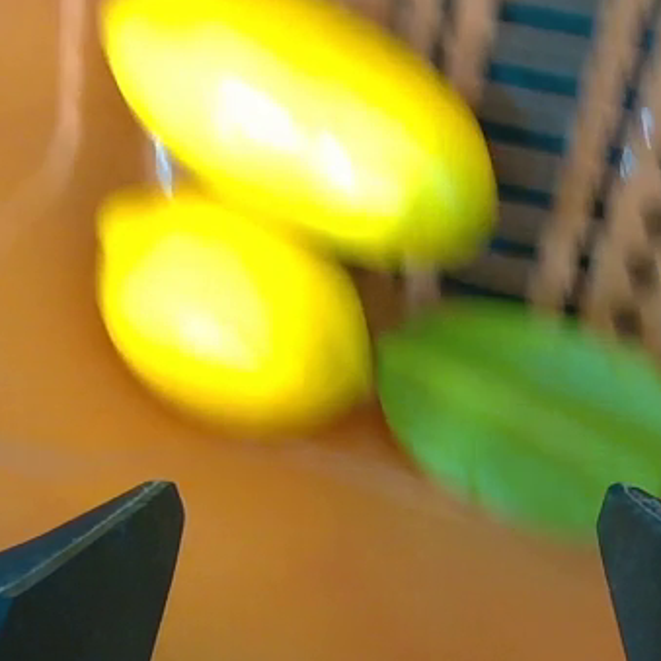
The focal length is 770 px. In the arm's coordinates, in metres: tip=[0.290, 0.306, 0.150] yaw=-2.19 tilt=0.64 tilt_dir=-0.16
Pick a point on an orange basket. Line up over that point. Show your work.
Orange basket: pixel (262, 638)
Spot straight below the gripper: (473, 392)
Error right in the image ≈ -0.033 m
Error up in the image ≈ -0.045 m
Image right, in the arm's axes = (cos(yaw), sin(yaw)) = (cos(-2.19), sin(-2.19)) = (-0.580, -0.814)
Image up, in the arm's axes = (-sin(yaw), cos(yaw)) = (0.814, -0.580)
Move = error right * image right + error up * image up = -0.033 * (-0.580, -0.814) + (-0.045) * (0.814, -0.580) = (-0.017, 0.053) m
New position = tip + move = (0.290, 0.306) + (-0.017, 0.053) = (0.273, 0.359) m
Length of the move = sqrt((-0.017)^2 + 0.053^2) = 0.056 m
Lined up before the move (within 0.02 m)? 0.056 >= 0.02, so no
